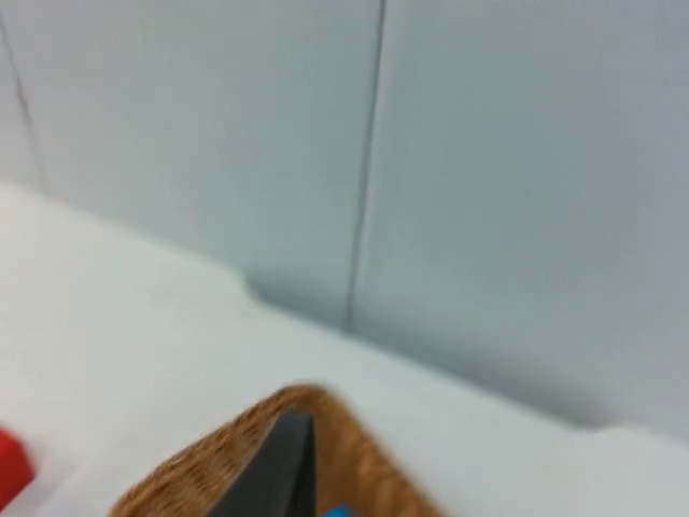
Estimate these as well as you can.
What is the distance between the camera and the spot at pixel x=351, y=434, in cm? Roughly is fine. Don't use digits.
=> Fifty centimetres
What is the distance between the camera and the spot at pixel x=404, y=144, in cm? Roughly is fine. Don't use digits.
=> Fifty-three centimetres
What is the distance between the camera and the spot at pixel x=410, y=225, in cm? Roughly is fine. Don't use digits.
=> Fifty-eight centimetres
What is the distance between the camera and the spot at pixel x=362, y=309, in cm? Roughly is fine. Don't use digits.
=> Sixty-seven centimetres
What is the distance between the camera and the spot at pixel x=570, y=186, in cm? Roughly is fine. Don't use digits.
=> Forty-nine centimetres
What is the distance between the camera and the spot at pixel x=75, y=22, in cm? Roughly is fine. Don't use digits.
=> Fifty-nine centimetres
